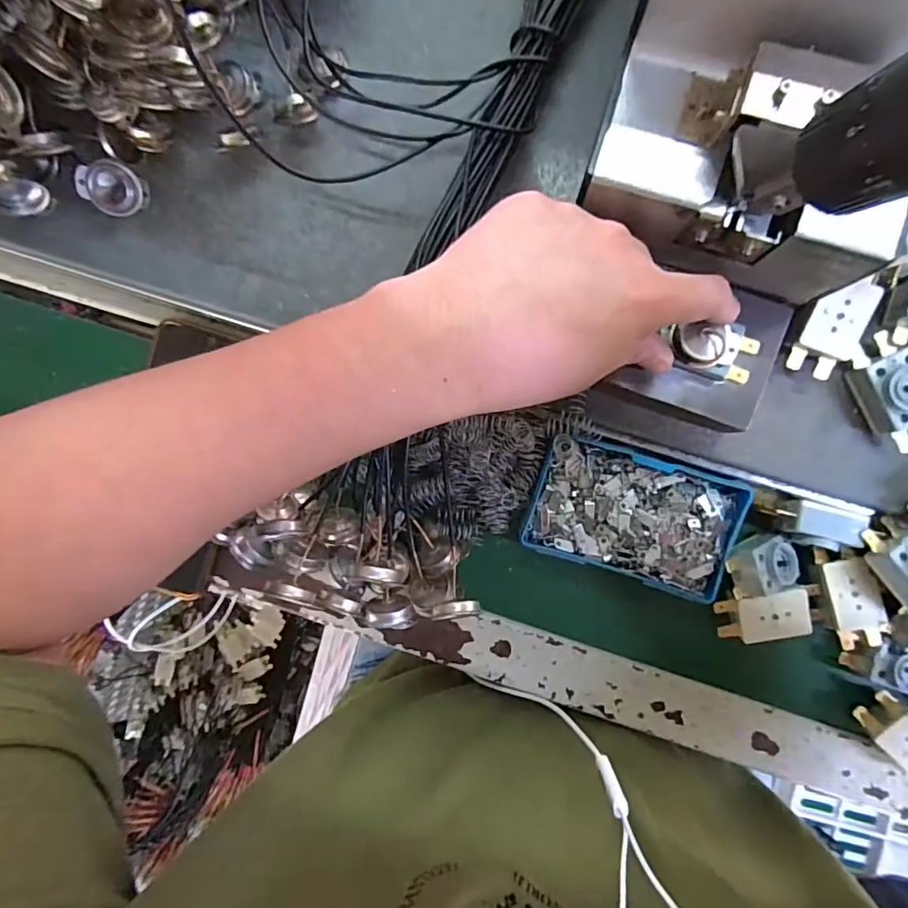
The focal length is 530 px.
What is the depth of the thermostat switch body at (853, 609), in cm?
29.9
